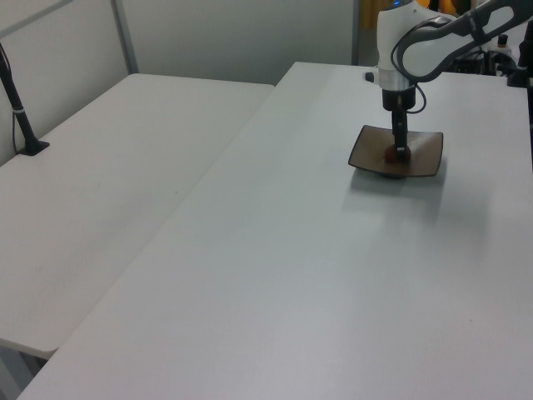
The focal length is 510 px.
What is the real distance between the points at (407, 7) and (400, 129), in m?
0.26
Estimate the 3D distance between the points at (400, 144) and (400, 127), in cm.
4.7
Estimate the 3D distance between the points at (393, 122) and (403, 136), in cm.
5.2
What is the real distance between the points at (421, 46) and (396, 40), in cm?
11.5
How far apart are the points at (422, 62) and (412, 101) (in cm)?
19.3
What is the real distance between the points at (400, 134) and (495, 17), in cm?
33.6
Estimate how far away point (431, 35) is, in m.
0.96
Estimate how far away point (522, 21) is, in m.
0.89
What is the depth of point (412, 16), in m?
1.05
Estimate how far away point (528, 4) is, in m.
0.87
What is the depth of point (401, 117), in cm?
118.0
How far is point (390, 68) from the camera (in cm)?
111.6
